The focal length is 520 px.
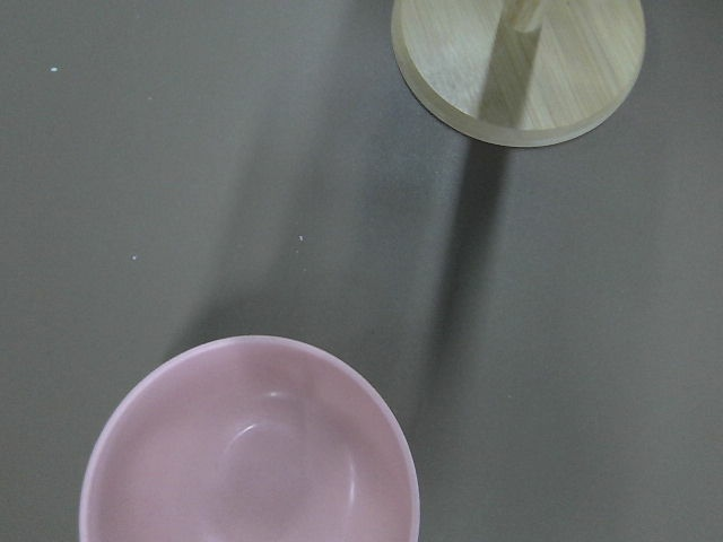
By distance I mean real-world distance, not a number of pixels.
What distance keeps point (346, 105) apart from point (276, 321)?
13.2cm

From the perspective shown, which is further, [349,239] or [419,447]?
[349,239]

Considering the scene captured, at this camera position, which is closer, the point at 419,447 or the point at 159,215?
the point at 419,447

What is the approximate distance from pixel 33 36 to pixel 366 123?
211mm

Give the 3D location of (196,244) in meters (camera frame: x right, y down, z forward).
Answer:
(-0.092, -0.014, 0.289)

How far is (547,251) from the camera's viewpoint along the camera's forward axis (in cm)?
28.9

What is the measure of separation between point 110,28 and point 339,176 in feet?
0.559

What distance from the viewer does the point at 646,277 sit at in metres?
0.285

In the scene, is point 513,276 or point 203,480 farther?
point 513,276

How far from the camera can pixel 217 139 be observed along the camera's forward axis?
0.302 m

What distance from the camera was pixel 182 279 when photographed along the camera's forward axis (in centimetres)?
28.5

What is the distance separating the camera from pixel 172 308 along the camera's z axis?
28.2cm

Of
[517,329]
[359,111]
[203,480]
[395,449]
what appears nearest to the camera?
[395,449]

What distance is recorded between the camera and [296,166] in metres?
0.299

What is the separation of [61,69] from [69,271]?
125mm

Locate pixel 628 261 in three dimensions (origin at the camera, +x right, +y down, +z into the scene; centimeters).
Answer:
(14.6, -0.4, 28.7)

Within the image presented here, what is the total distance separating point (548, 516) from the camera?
26.0 cm

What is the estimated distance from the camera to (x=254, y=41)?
12.44 inches

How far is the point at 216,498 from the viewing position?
25.7 cm

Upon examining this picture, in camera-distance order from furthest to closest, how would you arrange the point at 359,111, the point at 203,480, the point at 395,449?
1. the point at 359,111
2. the point at 203,480
3. the point at 395,449

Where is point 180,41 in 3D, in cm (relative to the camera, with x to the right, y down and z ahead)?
(-11.1, -13.8, 31.6)

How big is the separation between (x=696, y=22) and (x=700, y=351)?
20.2cm

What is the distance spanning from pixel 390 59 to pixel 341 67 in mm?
30
